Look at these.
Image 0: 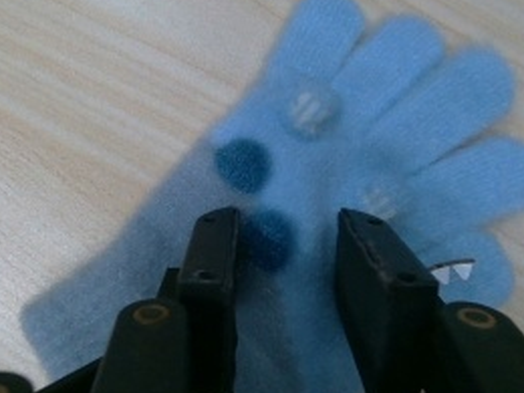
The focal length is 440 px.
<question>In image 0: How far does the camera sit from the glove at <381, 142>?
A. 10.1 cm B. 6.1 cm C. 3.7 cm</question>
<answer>A. 10.1 cm</answer>
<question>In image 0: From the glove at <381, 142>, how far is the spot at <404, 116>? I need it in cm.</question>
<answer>1.9 cm</answer>
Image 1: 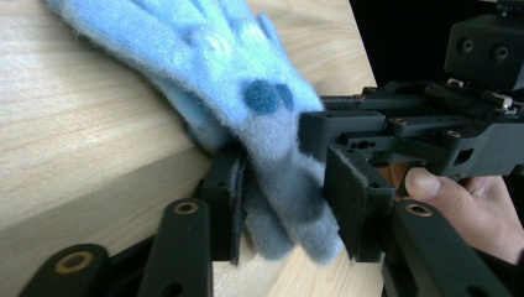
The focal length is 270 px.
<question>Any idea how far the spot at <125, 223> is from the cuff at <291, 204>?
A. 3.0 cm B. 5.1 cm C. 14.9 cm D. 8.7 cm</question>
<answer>B. 5.1 cm</answer>
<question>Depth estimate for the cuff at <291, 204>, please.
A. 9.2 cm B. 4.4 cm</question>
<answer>A. 9.2 cm</answer>
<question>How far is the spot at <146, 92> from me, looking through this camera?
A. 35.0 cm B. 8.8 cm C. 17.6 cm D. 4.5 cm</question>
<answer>B. 8.8 cm</answer>
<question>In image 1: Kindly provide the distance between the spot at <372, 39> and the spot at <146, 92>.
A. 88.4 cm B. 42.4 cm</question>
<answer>B. 42.4 cm</answer>
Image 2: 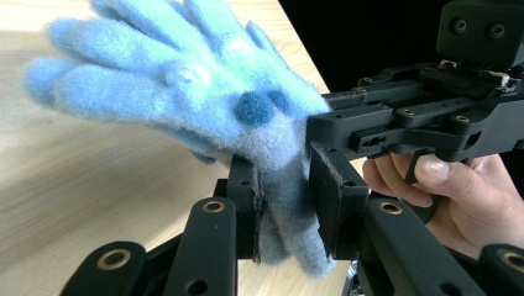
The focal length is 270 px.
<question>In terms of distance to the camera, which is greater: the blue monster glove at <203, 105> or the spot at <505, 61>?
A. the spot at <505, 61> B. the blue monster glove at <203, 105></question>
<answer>A. the spot at <505, 61></answer>
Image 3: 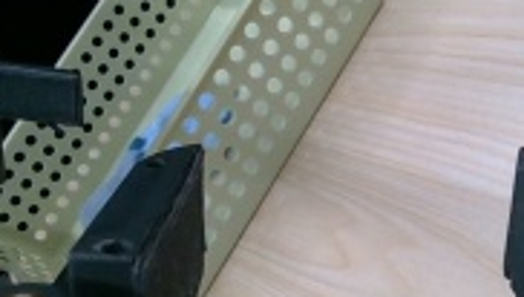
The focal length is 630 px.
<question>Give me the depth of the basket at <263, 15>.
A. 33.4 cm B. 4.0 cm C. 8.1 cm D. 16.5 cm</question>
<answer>A. 33.4 cm</answer>
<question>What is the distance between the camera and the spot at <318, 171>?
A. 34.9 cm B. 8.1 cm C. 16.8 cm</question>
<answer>A. 34.9 cm</answer>
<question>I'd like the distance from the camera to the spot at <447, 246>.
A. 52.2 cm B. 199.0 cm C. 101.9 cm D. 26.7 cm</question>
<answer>D. 26.7 cm</answer>
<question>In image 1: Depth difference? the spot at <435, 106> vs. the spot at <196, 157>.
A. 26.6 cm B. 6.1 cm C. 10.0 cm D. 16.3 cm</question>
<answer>B. 6.1 cm</answer>
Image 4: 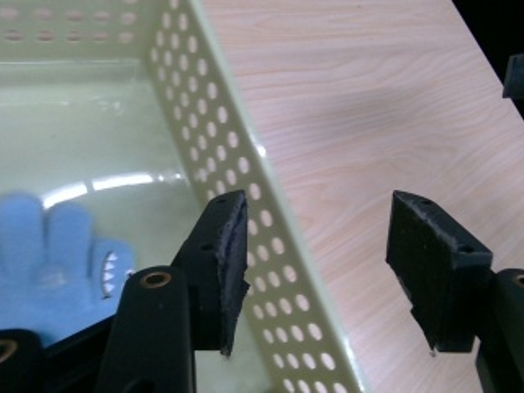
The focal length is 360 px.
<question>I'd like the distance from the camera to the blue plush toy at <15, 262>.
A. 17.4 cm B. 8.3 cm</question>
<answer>A. 17.4 cm</answer>
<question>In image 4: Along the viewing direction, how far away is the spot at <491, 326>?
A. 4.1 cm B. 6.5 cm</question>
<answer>B. 6.5 cm</answer>
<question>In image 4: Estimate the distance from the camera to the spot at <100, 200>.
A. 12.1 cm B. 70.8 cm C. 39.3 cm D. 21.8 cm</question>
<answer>D. 21.8 cm</answer>
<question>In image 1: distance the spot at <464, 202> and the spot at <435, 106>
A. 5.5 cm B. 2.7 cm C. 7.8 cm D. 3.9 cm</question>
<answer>A. 5.5 cm</answer>
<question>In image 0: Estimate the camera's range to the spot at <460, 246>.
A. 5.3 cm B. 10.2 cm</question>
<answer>B. 10.2 cm</answer>
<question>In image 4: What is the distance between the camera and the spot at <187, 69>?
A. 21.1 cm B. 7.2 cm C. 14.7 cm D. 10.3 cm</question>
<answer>A. 21.1 cm</answer>
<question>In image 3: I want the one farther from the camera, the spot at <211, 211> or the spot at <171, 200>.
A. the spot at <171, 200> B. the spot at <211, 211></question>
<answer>B. the spot at <211, 211></answer>
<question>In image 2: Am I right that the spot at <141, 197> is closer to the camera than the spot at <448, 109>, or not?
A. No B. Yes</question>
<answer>A. No</answer>
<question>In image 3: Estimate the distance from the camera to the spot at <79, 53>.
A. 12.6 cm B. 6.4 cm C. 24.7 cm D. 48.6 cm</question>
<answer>D. 48.6 cm</answer>
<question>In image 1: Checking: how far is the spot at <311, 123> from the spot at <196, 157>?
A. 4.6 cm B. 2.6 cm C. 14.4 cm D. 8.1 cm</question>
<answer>A. 4.6 cm</answer>
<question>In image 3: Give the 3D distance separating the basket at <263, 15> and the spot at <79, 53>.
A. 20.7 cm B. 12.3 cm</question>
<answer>A. 20.7 cm</answer>
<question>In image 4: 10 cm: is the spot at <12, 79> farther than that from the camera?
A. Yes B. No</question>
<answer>A. Yes</answer>
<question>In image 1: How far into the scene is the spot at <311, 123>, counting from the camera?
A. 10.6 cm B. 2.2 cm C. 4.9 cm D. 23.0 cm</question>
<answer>A. 10.6 cm</answer>
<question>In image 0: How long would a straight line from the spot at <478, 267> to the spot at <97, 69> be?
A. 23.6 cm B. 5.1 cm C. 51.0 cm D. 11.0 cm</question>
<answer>D. 11.0 cm</answer>
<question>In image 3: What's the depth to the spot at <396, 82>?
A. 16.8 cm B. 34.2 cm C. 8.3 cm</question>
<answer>B. 34.2 cm</answer>
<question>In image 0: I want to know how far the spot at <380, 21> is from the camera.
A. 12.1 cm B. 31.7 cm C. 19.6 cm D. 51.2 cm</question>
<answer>A. 12.1 cm</answer>
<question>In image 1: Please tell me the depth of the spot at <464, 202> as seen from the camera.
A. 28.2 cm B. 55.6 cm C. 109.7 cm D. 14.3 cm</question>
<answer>D. 14.3 cm</answer>
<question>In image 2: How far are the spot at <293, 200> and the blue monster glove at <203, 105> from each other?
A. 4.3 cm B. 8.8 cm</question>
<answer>A. 4.3 cm</answer>
